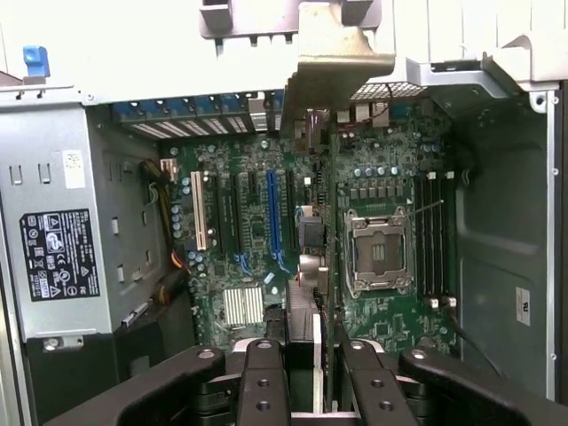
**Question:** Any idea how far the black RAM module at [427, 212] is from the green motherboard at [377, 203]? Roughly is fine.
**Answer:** 6 cm

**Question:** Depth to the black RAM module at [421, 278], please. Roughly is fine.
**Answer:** 40 cm

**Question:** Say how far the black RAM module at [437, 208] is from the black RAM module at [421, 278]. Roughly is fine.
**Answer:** 8 cm

